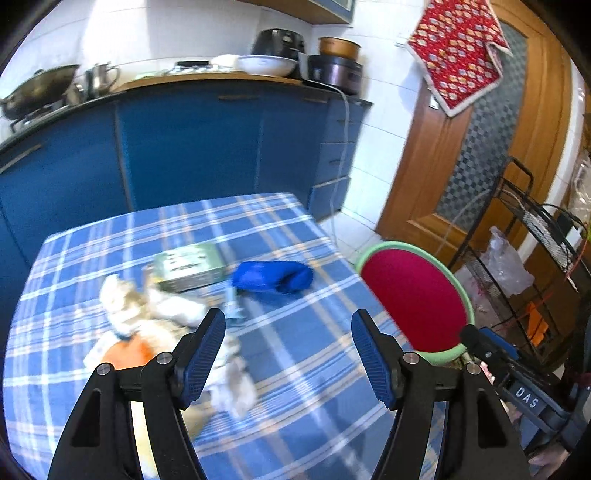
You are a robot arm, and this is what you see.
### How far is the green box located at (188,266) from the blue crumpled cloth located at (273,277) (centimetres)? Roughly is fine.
It comes to 10 centimetres.

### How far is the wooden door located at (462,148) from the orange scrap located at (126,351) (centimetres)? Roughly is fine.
It comes to 135 centimetres.

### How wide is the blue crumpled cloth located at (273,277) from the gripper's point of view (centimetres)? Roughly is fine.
About 3 centimetres across.

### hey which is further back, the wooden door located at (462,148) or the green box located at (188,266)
The wooden door is further away.

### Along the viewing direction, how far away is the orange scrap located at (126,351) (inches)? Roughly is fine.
6 inches.

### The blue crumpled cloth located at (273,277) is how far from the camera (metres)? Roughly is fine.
I'd estimate 0.23 metres.

